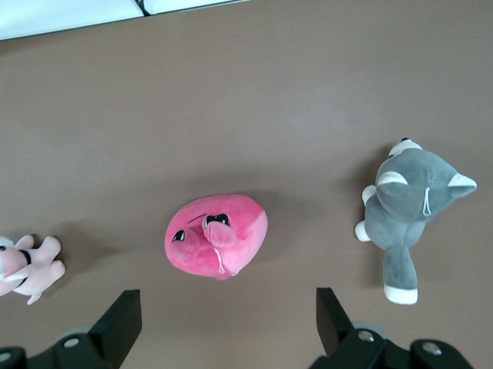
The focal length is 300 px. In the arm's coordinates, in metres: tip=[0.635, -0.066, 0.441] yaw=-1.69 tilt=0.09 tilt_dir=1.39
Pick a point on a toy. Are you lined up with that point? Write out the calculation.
Toy: at (214, 236)
Going straight down, the gripper lands at: (261, 190)
Offset right in the image ≈ -0.060 m
Offset up in the image ≈ -0.041 m
Image right, in the arm's axes = (cos(yaw), sin(yaw)) = (cos(-1.69), sin(-1.69)) = (-0.119, -0.993)
Image up, in the arm's axes = (-sin(yaw), cos(yaw)) = (0.993, -0.119)
Move = offset right × image right + offset up × image up = -0.060 × (-0.119, -0.993) + (-0.041) × (0.993, -0.119) = (-0.034, 0.064) m
Target = tip + move = (0.635, -0.066) + (-0.034, 0.064) = (0.601, -0.002) m
Length of the move = √((-0.034)² + 0.064²) = 0.072 m
Lined up (within 0.02 m)? 0.072 ≥ 0.02, so no
